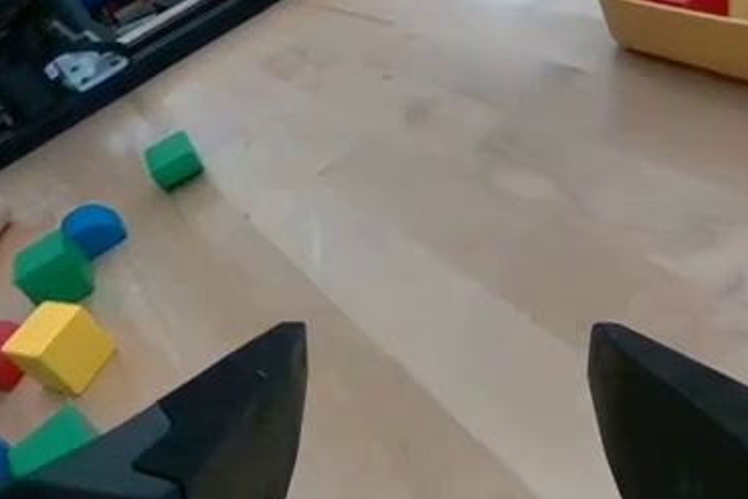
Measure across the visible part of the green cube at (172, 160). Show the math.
Real span ≈ 3.0 cm
Edges: (150, 173), (192, 150)
Span in pixels = √((192 - 150)² + (173 - 150)²) = 48 px
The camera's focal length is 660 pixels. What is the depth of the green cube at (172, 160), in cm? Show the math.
Depth = focal length × real span / span in pixels = 660 × 3.0 / 48 = 41.2 cm
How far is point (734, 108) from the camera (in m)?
0.292
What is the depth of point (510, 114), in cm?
35.1
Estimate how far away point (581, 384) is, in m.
0.217
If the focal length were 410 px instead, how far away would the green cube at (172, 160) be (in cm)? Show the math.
Depth = focal length × real span / span in pixels = 410 × 3.0 / 48 = 25.6 cm
